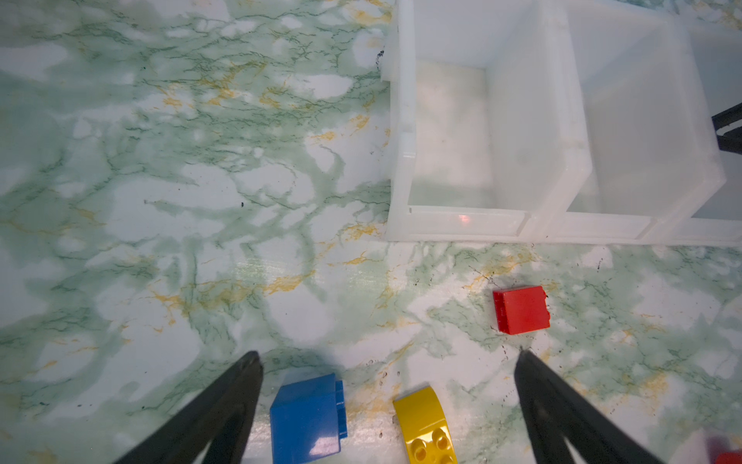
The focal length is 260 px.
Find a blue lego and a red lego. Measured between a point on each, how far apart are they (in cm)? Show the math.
Blue lego: at (307, 408), depth ≈ 15.9 cm
Red lego: at (521, 311), depth ≈ 21.4 cm
Gap in the image plane ≈ 16.4 cm
Depth gap = 21.4 - 15.9 = 5.5 cm
Distance = sqrt(gap in the image plane^2 + depth gap^2) = sqrt(16.4^2 + 5.5^2) = 17.3 cm
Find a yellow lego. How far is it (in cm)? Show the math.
Pixel: (423, 424)
Edge pixels: (403, 436), (446, 424)
Size in pixels = sqrt((446 - 403)^2 + (436 - 424)^2) = 45 px
True size ≈ 3.2 cm
Depth = focal length * true size / size in pixels = 260 * 3.2 / 45 = 18.5 cm
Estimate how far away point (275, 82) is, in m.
0.227
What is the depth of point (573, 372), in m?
0.229
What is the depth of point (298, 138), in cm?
22.2
